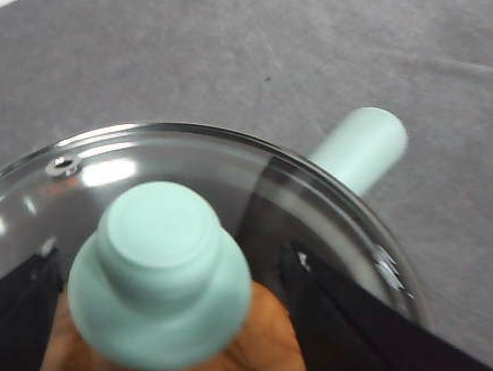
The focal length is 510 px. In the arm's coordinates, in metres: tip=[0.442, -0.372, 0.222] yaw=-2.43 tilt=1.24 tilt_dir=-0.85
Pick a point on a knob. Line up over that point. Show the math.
Knob: at (159, 274)
Where the gripper would land: (176, 260)
Offset right in the picture ≈ -0.004 m
Offset up in the picture ≈ -0.007 m
Picture right, in the arm's axes = (cos(yaw), sin(yaw)) = (cos(-2.43), sin(-2.43)) = (-0.757, -0.653)
Picture up, in the arm's axes = (-sin(yaw), cos(yaw)) = (0.653, -0.757)
Move = offset right × picture right + offset up × picture up = -0.004 × (-0.757, -0.653) + (-0.007) × (0.653, -0.757) = (-0.002, 0.008) m
New position = tip + move = (0.442, -0.372) + (-0.002, 0.008) = (0.440, -0.364) m
Distance to move = √((-0.002)² + 0.008²) = 0.008 m
Lined up before moving (within 0.02 m)? 0.008 < 0.02, so yes
